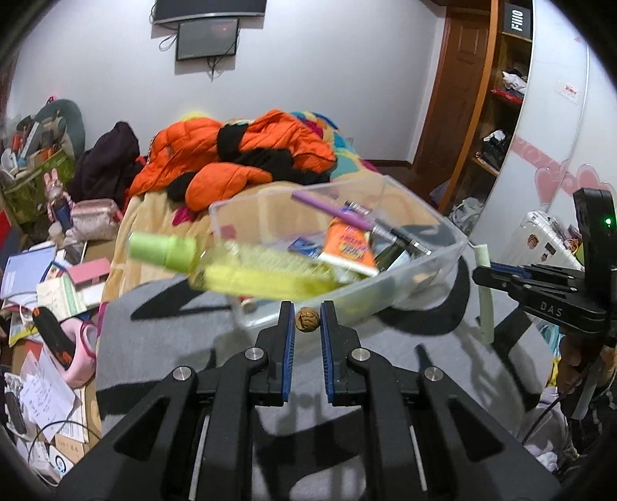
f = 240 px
Operator: The purple pen @ <331, 210> or the grey blanket @ <424, 347>: which one is nearer the camera?
Robot: The grey blanket
Operator: The yellow-green bottle @ <246, 269> or the surface at <402, 120>: which one is nearer the camera?
Robot: The yellow-green bottle @ <246, 269>
Operator: The orange jacket @ <239, 150> or the surface at <410, 190>: which one is nearer the camera?
Robot: The orange jacket @ <239, 150>
Operator: The small brown walnut @ <307, 320> or the surface at <405, 185>: which one is nearer the camera?
Robot: The small brown walnut @ <307, 320>
